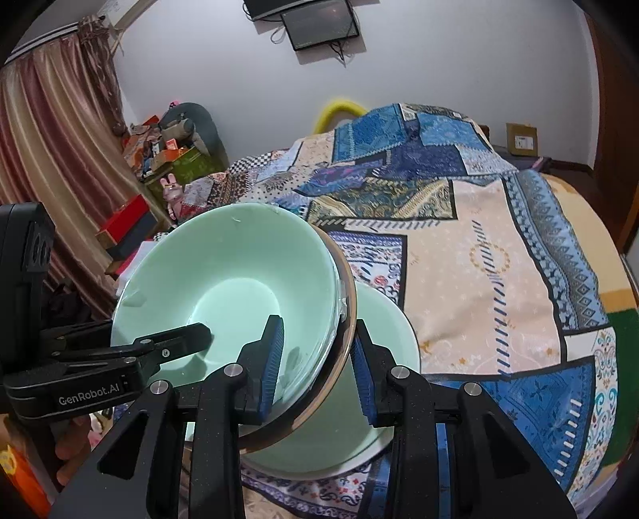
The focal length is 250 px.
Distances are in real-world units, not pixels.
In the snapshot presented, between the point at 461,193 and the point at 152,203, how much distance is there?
184.9cm

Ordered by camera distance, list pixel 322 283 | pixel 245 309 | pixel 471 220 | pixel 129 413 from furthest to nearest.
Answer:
pixel 471 220, pixel 245 309, pixel 322 283, pixel 129 413

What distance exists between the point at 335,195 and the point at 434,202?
0.17m

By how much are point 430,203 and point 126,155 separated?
209.3cm

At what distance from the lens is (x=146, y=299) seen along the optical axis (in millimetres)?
147

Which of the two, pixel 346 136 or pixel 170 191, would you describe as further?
pixel 170 191

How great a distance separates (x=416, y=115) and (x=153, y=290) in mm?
789

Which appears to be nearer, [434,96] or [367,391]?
[367,391]

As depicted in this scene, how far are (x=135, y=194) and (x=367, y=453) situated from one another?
1927mm

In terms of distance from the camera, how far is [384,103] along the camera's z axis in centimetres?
124.5

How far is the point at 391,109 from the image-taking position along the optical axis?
2.156ft

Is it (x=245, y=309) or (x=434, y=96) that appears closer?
(x=245, y=309)

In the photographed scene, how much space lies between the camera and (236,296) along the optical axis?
0.17 m

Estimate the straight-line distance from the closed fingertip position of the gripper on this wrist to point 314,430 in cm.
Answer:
9.2

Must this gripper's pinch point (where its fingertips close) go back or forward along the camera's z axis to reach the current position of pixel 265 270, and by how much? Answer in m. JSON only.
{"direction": "forward", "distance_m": 0.035}

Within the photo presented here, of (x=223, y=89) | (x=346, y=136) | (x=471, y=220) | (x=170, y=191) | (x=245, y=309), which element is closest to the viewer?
(x=245, y=309)

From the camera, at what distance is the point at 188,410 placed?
0.200 ft

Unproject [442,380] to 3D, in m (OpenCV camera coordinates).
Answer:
(0.107, 0.095, 0.167)

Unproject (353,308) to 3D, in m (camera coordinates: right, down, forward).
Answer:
(0.018, 0.019, 0.104)

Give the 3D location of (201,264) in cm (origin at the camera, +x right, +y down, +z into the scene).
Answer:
(-8.3, -0.1, 17.2)

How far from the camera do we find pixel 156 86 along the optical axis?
4.180 feet

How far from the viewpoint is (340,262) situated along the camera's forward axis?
12.3cm

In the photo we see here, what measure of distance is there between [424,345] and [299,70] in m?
1.62

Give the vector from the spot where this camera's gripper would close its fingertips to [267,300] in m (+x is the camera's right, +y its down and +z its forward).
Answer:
(-0.030, -0.013, 0.030)

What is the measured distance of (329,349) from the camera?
0.301 ft

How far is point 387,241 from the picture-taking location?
0.31 metres

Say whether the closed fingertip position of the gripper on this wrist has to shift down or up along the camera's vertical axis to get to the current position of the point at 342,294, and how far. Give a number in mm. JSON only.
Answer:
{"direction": "up", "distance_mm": 24}
